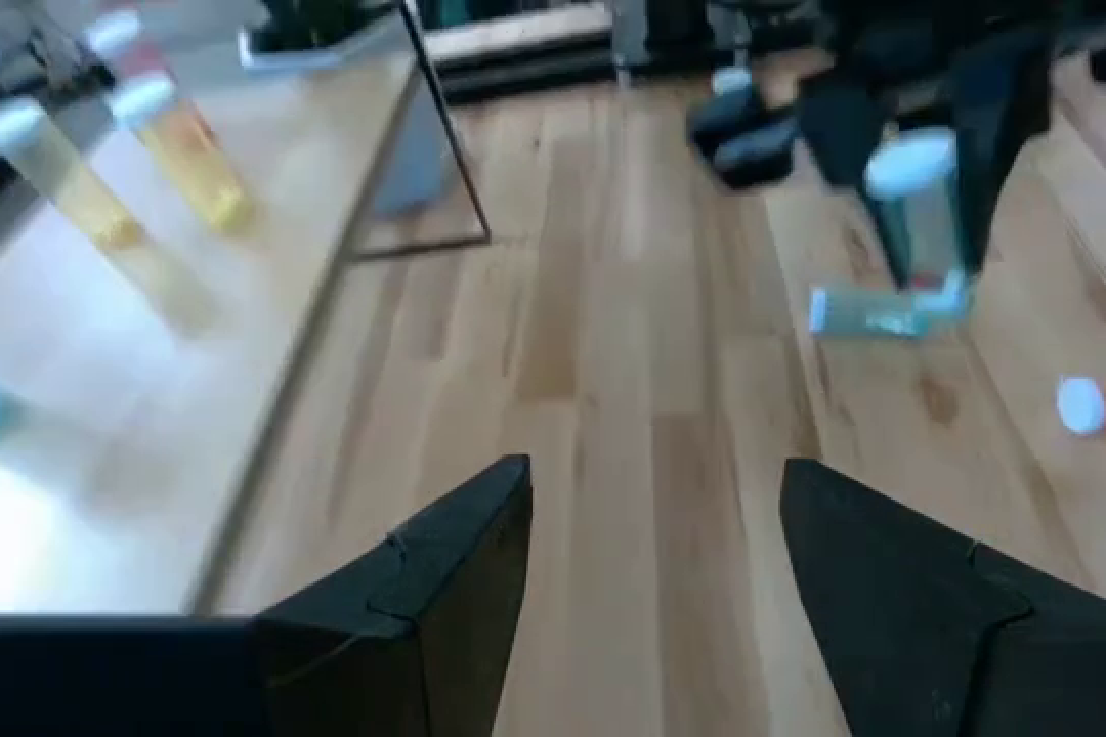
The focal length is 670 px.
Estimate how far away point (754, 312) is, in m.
0.41
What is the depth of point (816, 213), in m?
0.46
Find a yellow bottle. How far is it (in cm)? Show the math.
Position in the image: (150, 109)
Edges: (164, 169), (209, 130)
Span in the image = √((209 - 164)² + (169 - 130)²) = 60 px
True span ≈ 2.5 cm
Depth = focal length · true span / span in the image = 670 · 2.5 / 60 = 27.9 cm
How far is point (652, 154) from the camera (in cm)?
53.8
